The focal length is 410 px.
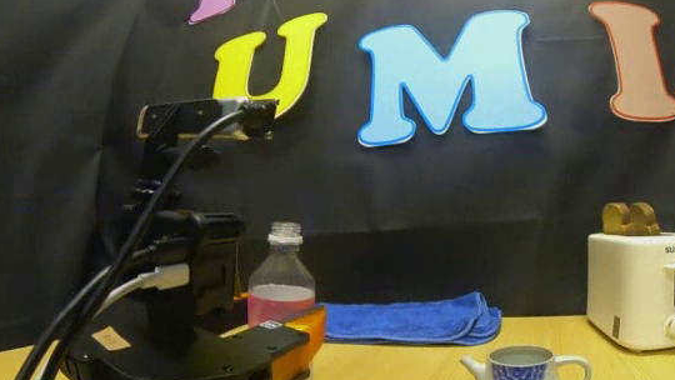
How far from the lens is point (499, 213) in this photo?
0.65 meters

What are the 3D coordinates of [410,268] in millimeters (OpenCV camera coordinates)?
(132, 161, 705)

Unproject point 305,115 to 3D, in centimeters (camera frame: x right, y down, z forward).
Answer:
(-7.1, -17.5, 82.3)

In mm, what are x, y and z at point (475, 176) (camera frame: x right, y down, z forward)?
(239, -30, 672)

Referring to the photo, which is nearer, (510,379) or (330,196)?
(510,379)

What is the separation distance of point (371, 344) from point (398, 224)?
25.8cm

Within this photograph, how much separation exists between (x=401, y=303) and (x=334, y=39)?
65.0 cm

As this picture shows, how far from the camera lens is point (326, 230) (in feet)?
2.54

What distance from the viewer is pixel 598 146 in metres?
0.60

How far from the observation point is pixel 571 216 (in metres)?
0.60

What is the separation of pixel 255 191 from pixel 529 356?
67.0 centimetres

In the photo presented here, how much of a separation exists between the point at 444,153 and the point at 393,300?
325mm

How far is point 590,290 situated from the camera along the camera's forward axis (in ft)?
1.71

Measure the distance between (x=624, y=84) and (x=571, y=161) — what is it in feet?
0.72

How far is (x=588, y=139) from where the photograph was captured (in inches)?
23.82

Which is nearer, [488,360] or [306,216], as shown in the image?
[488,360]

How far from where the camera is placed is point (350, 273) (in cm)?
75.2

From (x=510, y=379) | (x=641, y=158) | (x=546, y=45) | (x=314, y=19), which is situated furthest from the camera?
(x=314, y=19)

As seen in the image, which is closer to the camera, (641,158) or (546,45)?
(641,158)

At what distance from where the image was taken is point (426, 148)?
0.71m

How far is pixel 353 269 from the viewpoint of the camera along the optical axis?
2.460 feet

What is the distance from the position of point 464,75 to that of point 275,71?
0.41 metres

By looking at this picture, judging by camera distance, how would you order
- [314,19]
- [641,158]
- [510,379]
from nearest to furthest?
[510,379] → [641,158] → [314,19]
